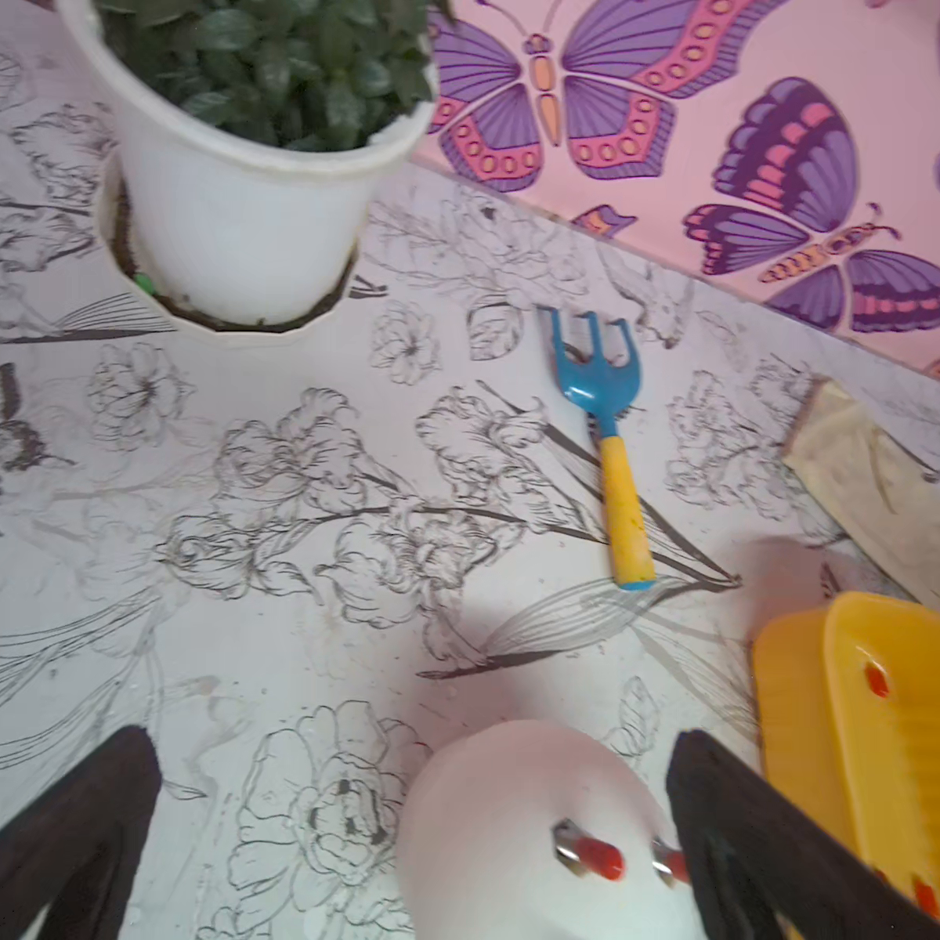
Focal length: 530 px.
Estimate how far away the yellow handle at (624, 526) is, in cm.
34.9
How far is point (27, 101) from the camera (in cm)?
34.3
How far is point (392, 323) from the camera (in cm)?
38.0
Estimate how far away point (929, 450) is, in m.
0.56
